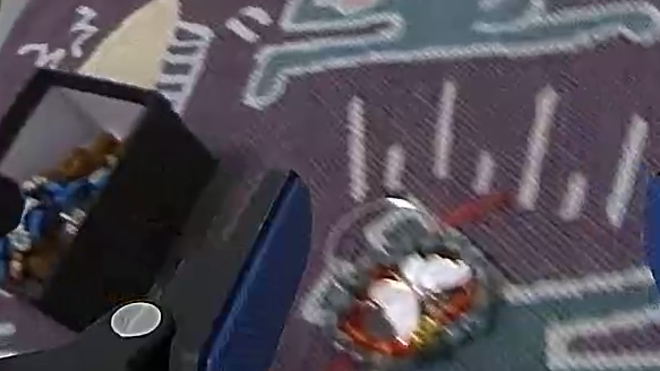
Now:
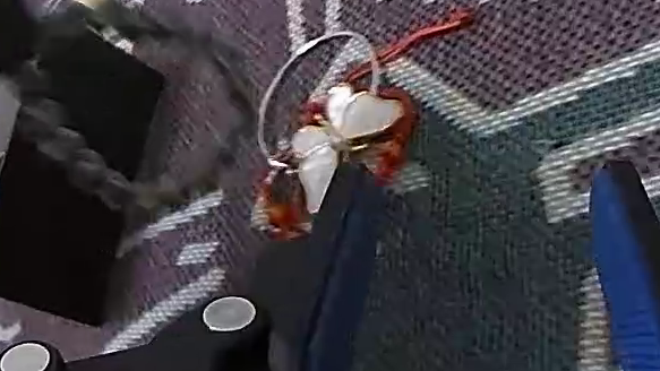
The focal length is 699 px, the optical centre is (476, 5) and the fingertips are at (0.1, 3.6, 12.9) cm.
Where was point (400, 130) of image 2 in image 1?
[464, 291]
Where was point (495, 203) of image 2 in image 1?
[510, 346]
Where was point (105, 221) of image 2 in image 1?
[143, 270]
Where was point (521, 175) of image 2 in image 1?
[533, 333]
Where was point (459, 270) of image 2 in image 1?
out of view
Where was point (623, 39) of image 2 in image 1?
[618, 262]
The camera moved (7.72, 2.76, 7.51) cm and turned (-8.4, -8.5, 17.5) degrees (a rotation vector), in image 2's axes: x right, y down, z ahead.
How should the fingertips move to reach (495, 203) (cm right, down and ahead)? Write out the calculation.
Match in image 1: (510, 346)
Lens distortion: too large to triangulate
Estimated depth ≈ 17.3 cm
Right of the camera = (x − centre x) × depth ÷ focal length = (495 − 476) × 17.3 ÷ 699 = 0.5 cm
Down from the camera = (y − centre y) × depth ÷ focal length = (203 − 5) × 17.3 ÷ 699 = 4.9 cm
From the fingertips = (right, down, depth) − fingertips = (0.5, 4.9, 17.3) − (0.1, 3.6, 12.9) = (0.4, 1.3, 4.4) cm
Would closing now pinch that exact spot? no
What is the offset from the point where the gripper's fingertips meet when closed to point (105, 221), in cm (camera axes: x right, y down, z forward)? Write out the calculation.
Match in image 1: (143, 270)
Lens distortion: too large to triangulate
Estimated depth ≈ 24.4 cm
Right of the camera ≈ -14.9 cm
Down from the camera ≈ 8.7 cm
From the fingertips = (right, down, depth) − fingertips = (-14.9, 8.7, 24.4) − (0.1, 3.6, 12.9) = (-15.0, 5.1, 11.5) cm
Would closing now pinch that exact spot? no
